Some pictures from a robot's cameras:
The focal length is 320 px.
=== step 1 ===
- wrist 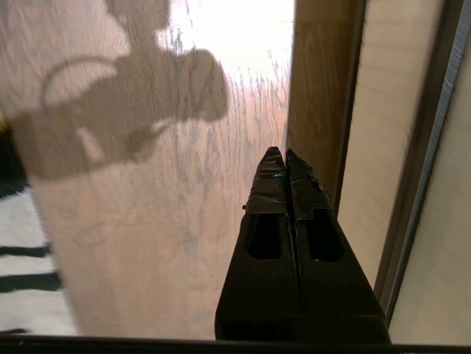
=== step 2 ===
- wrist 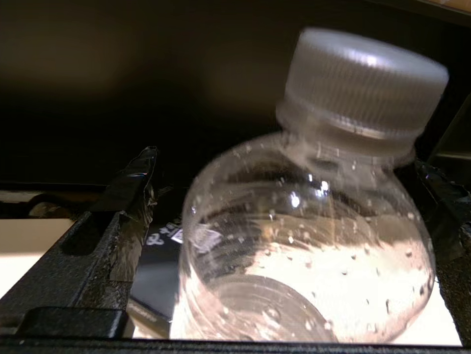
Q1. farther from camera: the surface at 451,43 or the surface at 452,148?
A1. surface at 452,148

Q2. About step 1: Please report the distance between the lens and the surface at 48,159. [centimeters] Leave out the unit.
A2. 47.5

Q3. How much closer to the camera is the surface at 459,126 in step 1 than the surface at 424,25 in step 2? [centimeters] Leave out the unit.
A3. 17.1

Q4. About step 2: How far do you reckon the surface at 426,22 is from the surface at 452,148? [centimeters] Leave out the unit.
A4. 43.2

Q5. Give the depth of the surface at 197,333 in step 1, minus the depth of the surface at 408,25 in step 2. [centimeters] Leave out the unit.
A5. 27.7

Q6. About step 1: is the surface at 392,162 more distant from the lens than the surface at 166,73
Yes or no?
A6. No

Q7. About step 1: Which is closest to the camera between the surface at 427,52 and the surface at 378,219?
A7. surface at 427,52

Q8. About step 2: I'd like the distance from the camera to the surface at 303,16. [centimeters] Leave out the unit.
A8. 37.6

